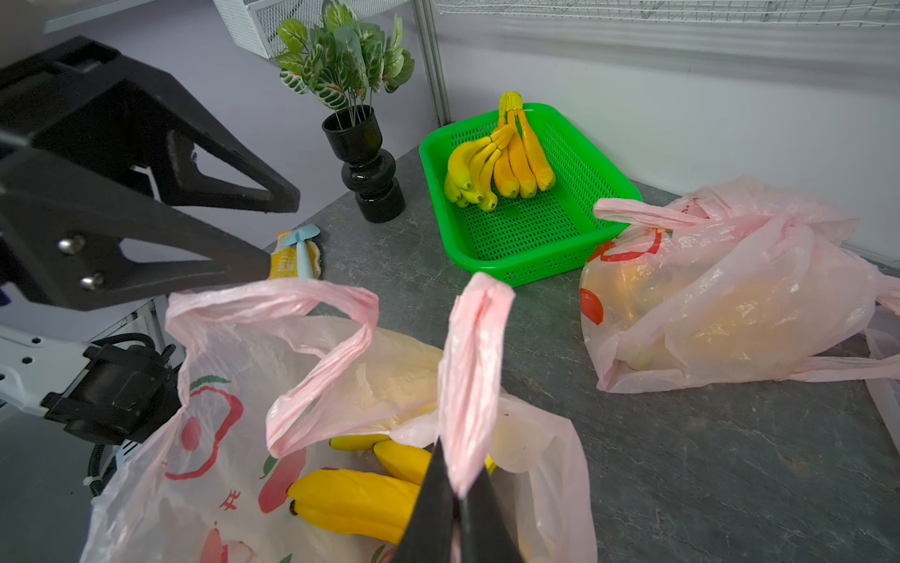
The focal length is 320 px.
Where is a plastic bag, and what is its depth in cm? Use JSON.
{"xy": [726, 288], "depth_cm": 26.4}
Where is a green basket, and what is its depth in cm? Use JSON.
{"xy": [501, 247], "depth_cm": 52.4}
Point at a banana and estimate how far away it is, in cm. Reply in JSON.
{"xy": [542, 171], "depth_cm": 54.2}
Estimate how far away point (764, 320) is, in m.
0.260
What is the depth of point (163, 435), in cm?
15.6
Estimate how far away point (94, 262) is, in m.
0.102
